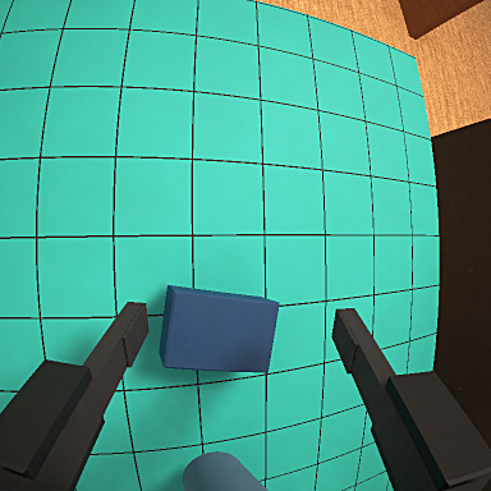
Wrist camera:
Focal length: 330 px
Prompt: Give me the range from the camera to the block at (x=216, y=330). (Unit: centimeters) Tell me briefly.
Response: I'd say 17.9 centimeters.

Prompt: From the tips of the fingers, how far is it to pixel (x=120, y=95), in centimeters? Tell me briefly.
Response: I estimate 16.0 centimeters.

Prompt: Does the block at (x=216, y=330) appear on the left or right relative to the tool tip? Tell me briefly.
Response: Left.

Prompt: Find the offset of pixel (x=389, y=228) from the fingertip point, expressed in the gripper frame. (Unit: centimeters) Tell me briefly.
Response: Move 12.5 centimeters right, 1.9 centimeters up and 12.0 centimeters forward.

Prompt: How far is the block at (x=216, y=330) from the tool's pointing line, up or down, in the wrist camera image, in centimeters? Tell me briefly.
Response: Go 1.7 centimeters down.

